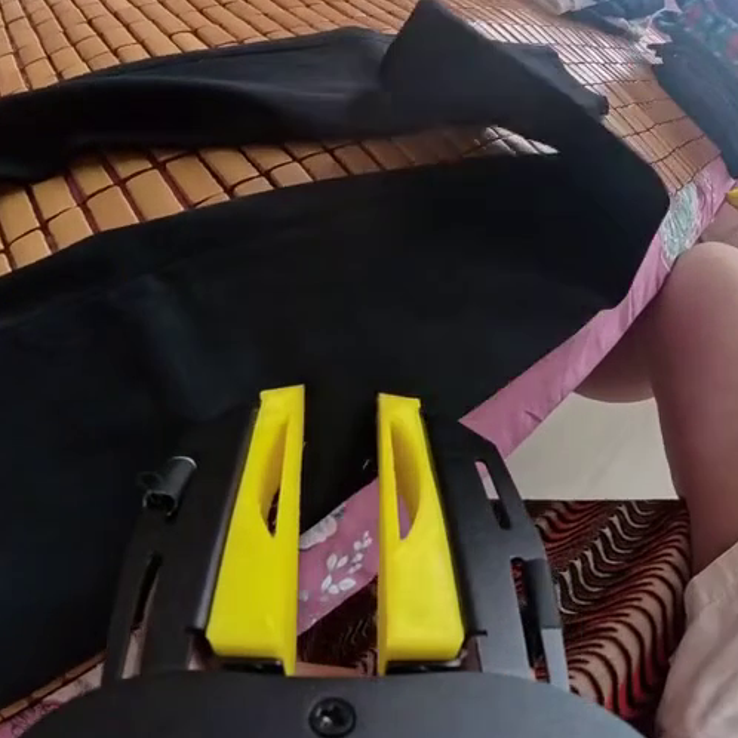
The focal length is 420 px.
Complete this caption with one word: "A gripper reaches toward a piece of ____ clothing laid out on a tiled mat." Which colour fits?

Black

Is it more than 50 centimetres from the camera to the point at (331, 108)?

nope

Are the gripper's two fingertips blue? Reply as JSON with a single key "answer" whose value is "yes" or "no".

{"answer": "no"}

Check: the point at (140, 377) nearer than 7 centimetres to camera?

nope

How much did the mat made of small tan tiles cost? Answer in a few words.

Can't tell from the photo

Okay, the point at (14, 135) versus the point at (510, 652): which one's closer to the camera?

point at (510, 652)

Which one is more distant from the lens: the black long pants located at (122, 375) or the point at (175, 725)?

black long pants located at (122, 375)

